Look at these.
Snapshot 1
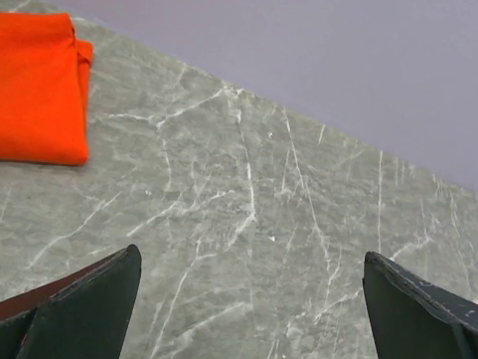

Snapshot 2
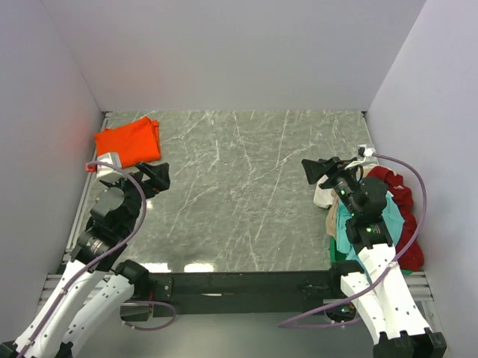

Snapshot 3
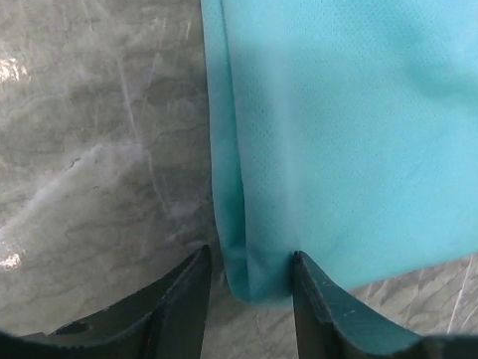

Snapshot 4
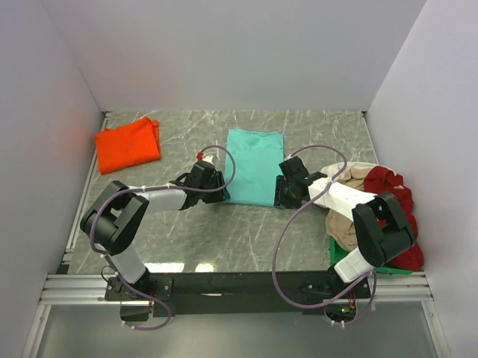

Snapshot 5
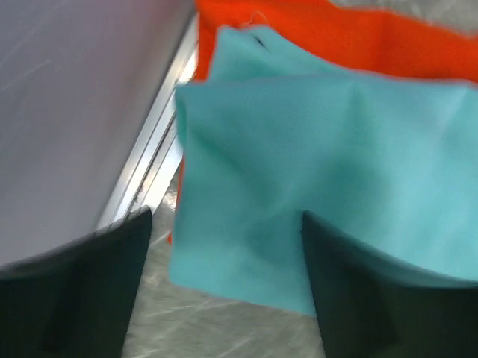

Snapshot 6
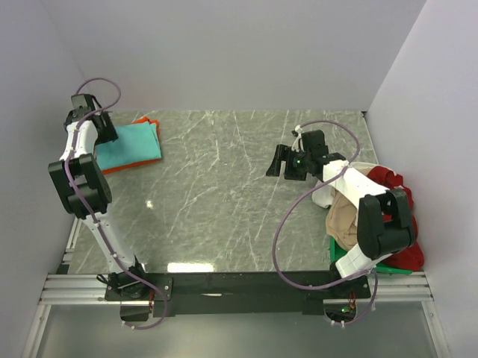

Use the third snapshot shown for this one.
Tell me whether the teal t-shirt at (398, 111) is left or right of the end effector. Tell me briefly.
For the teal t-shirt at (398, 111), it's right.
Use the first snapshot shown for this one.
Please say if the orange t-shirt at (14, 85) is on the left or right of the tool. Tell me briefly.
Going by the photo, left.
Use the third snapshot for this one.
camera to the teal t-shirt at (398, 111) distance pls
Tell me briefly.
I'd estimate 6.5 in.
